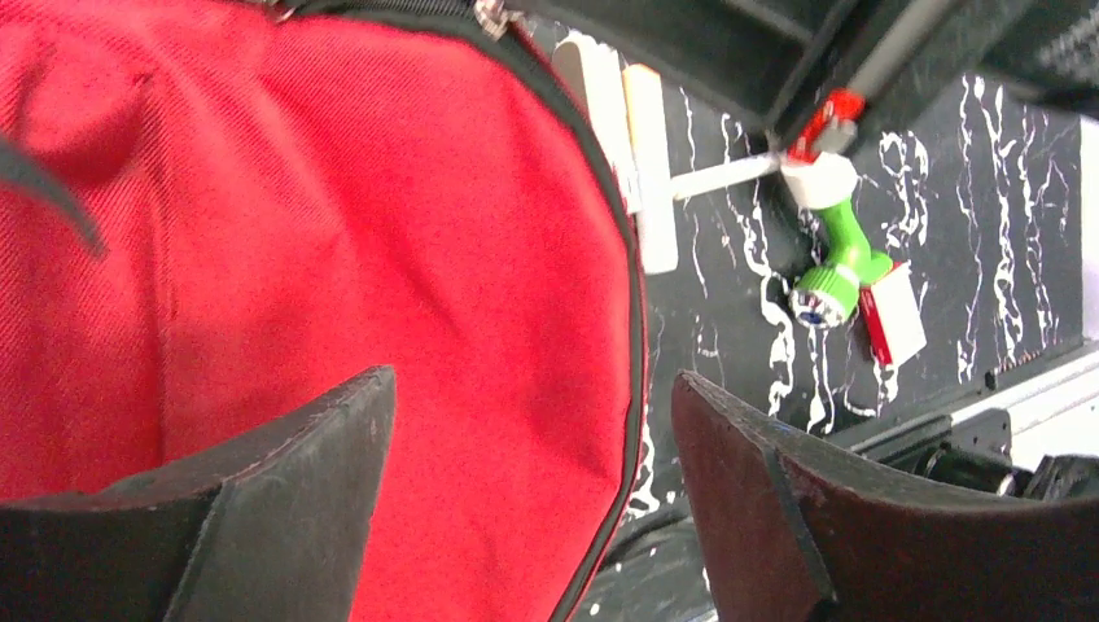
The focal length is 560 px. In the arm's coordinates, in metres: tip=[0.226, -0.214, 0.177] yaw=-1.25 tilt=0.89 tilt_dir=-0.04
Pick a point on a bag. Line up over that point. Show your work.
Bag: at (318, 162)
Where the gripper would land: (459, 351)
Gap right in the image: about -0.049 m
Gap up in the image: about 0.069 m
Image right, in the arm's axes = (cos(yaw), sin(yaw)) = (cos(-1.25), sin(-1.25)) = (0.315, -0.949)
Image up, in the arm's axes = (-sin(yaw), cos(yaw)) = (0.949, 0.315)
Move = gap right * image right + gap up * image up = -0.049 * (0.315, -0.949) + 0.069 * (0.949, 0.315) = (0.050, 0.068) m
Goal = tip + move = (0.226, -0.214) + (0.050, 0.068) = (0.276, -0.146) m
Distance to move = sqrt(0.050^2 + 0.068^2) = 0.084 m
Lined up before the move (within 0.02 m)? 0.084 >= 0.02, so no
